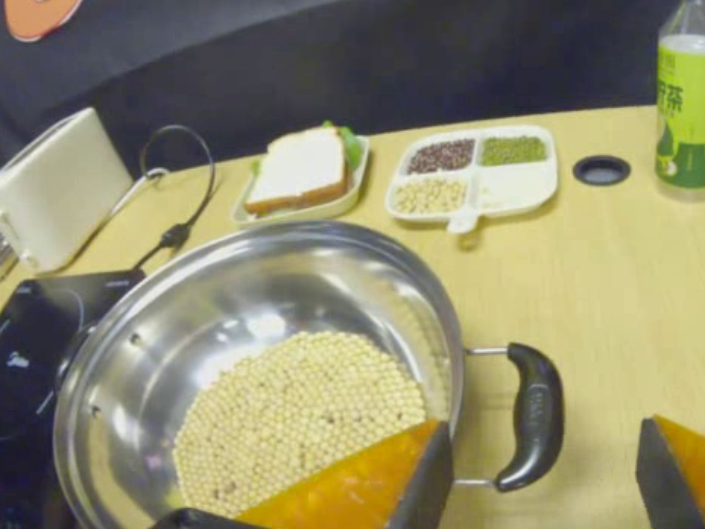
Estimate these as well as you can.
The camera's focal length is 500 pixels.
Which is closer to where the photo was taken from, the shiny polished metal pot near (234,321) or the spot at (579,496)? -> the spot at (579,496)
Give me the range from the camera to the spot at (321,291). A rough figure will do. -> 33 centimetres
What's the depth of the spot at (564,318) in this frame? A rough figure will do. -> 28 centimetres
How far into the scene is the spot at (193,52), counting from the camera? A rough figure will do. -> 68 centimetres
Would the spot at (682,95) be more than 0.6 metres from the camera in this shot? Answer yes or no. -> no
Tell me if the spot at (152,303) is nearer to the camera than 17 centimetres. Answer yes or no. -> no
